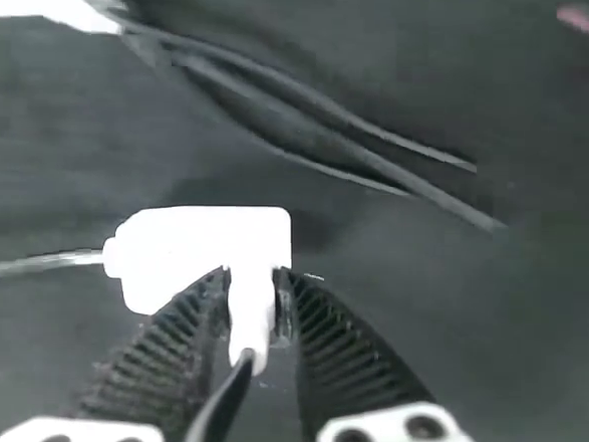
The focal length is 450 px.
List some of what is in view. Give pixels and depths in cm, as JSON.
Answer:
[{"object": "white plug", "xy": [199, 245], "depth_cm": 13.7}]

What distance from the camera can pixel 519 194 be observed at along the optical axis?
14.9 cm

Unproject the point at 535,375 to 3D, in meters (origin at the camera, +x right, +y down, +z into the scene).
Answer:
(0.096, 0.062, 0.186)

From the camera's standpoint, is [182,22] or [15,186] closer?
[182,22]

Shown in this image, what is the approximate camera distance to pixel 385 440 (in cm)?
7.5

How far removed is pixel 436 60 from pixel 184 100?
7.3 centimetres

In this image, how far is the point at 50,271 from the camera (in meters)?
0.166

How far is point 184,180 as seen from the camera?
0.482 ft

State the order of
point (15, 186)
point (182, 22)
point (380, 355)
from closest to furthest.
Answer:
point (380, 355) < point (182, 22) < point (15, 186)

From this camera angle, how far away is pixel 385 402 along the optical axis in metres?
0.085

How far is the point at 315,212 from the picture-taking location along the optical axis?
152 mm

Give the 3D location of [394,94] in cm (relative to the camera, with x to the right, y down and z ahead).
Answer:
(2.9, -3.7, 13.4)

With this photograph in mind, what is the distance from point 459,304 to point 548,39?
0.299ft

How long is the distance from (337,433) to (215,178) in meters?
0.092

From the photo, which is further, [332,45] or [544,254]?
[544,254]

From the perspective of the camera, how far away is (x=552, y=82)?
0.434 feet

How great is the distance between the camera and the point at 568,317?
0.172m

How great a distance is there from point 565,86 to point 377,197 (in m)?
0.061
